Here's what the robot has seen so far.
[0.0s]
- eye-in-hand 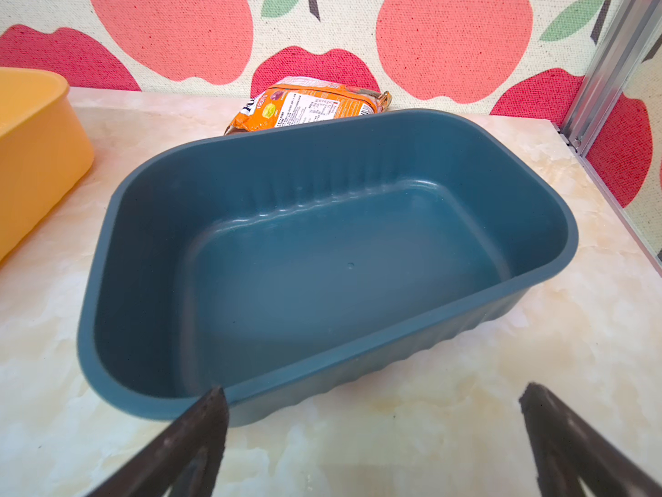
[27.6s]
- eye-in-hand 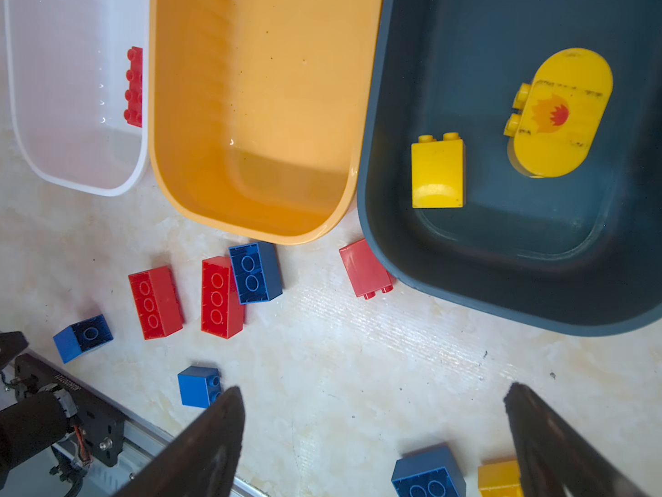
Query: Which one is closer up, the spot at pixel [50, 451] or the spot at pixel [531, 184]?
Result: the spot at pixel [531, 184]
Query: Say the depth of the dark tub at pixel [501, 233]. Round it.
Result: approximately 20 centimetres
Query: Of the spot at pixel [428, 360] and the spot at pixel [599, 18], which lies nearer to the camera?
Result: the spot at pixel [599, 18]
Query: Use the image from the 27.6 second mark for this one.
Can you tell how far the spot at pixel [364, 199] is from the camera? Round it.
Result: approximately 17 centimetres
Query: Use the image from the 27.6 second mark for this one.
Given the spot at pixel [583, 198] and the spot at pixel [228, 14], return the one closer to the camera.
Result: the spot at pixel [583, 198]
